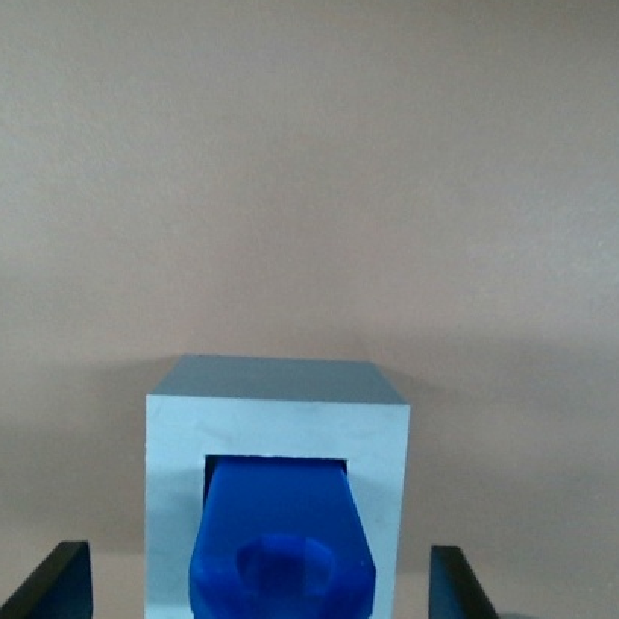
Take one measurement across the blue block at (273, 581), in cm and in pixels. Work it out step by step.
Physical span ≈ 4.5 cm
Opposite edges: (190, 581), (373, 583)
Span in pixels = √((373 - 190)² + (583 - 581)²) = 183 px
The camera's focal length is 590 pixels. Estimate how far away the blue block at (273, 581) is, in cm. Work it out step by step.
Distance from the camera = focal length × physical span / span in pixels = 590 × 4.5 / 183 = 14.5 cm
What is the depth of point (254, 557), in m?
0.150
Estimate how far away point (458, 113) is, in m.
0.268
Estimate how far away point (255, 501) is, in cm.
17.3
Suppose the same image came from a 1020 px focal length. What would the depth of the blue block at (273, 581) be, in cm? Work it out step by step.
Distance from the camera = focal length × physical span / span in pixels = 1020 × 4.5 / 183 = 25.1 cm
